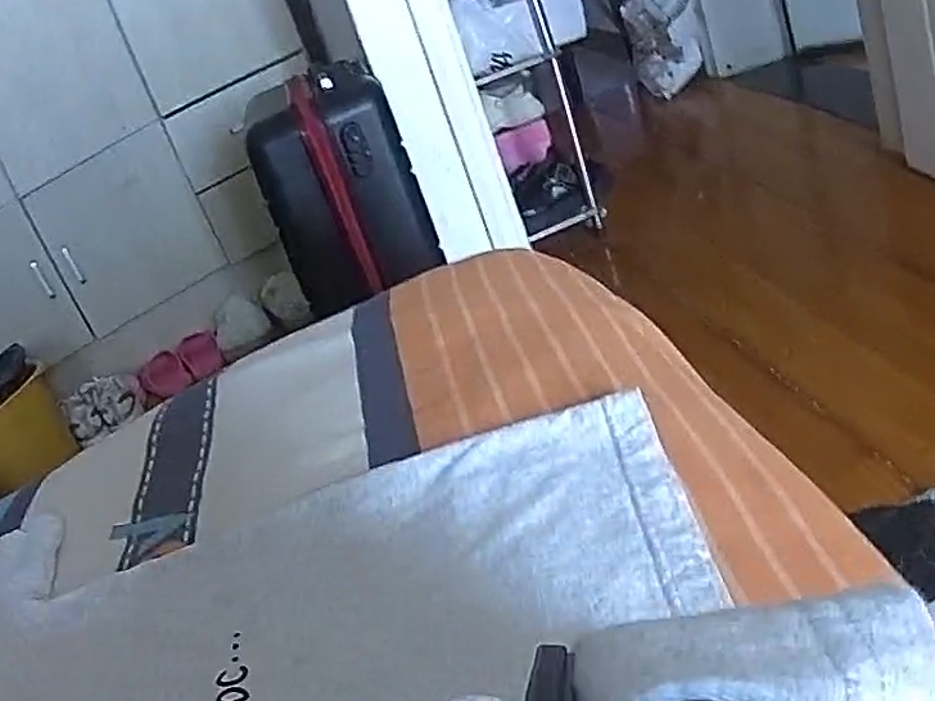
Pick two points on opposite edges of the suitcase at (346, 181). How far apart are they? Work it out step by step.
True span: about 19.9 cm
Endpoints: (271, 211), (405, 158)
Span in pixels = sqrt((405 - 271)^2 + (211 - 158)^2) = 144 px
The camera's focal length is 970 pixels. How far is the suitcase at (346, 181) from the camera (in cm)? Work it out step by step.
Distance from the camera = focal length * true span / span in pixels = 970 * 19.9 / 144 = 134.0 cm
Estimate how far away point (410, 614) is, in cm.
45.3
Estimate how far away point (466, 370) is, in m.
0.636
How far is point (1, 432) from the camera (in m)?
1.545
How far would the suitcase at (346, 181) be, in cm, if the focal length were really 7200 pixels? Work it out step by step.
Distance from the camera = focal length * true span / span in pixels = 7200 * 19.9 / 144 = 995.0 cm
